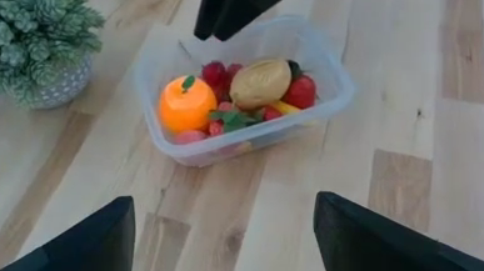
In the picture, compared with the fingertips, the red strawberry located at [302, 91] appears higher.
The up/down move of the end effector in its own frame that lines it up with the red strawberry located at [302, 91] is 1.1 in down.
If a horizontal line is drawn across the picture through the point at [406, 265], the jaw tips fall above it.
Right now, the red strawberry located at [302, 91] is 11.2 in from the gripper tips.
